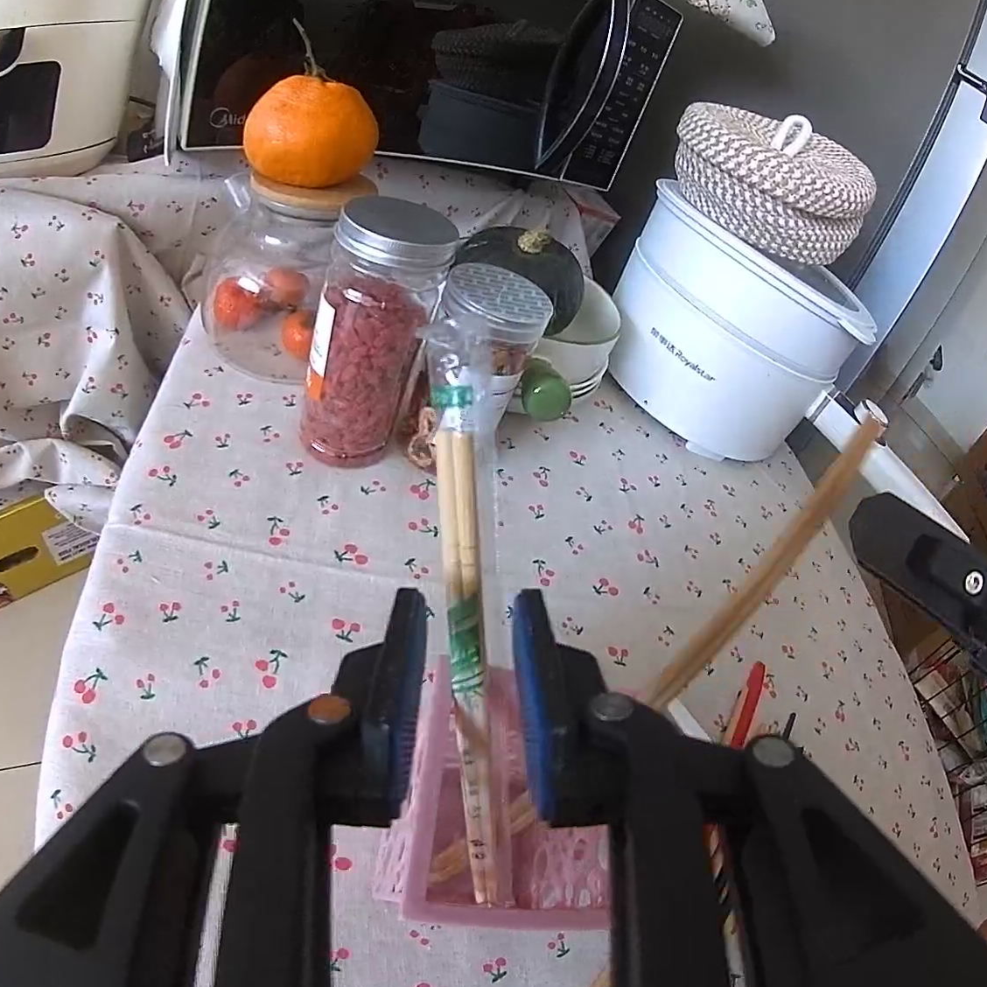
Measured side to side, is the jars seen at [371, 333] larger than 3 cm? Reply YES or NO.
YES

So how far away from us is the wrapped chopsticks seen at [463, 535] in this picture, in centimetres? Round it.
12 cm

